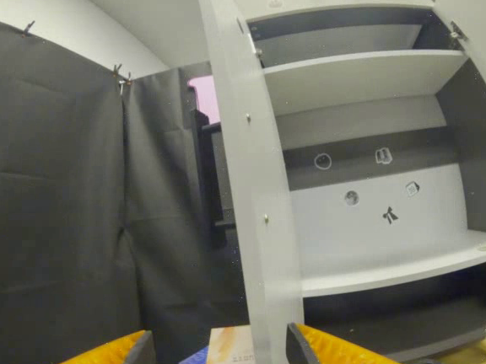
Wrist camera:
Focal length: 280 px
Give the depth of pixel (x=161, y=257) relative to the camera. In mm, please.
1086

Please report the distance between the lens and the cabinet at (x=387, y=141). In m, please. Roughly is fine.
0.70

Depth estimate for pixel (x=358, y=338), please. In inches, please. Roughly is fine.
19

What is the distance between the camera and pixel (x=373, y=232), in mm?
679

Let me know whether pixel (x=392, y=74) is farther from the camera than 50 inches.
no

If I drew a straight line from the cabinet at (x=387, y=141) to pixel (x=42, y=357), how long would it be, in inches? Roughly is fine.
53

